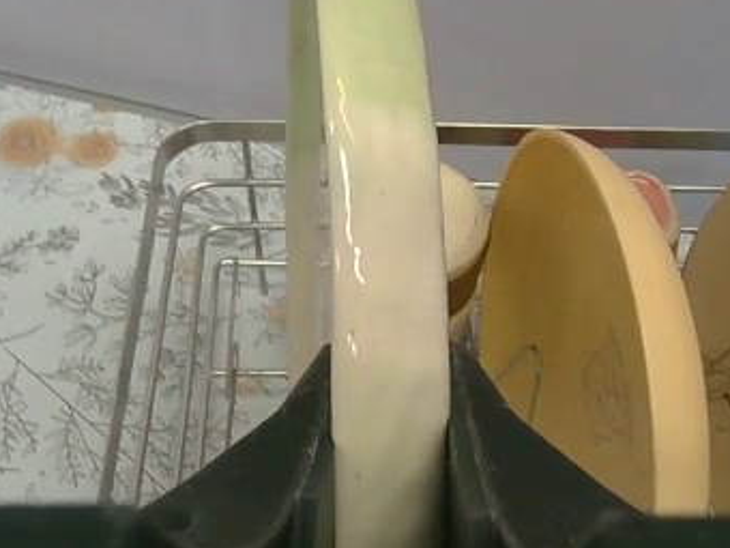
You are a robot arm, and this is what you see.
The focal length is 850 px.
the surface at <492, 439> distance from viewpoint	0.098 m
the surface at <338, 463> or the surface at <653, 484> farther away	the surface at <653, 484>
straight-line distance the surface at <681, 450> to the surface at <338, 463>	0.145 m
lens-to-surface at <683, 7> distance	0.395 m
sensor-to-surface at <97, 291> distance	0.456 m
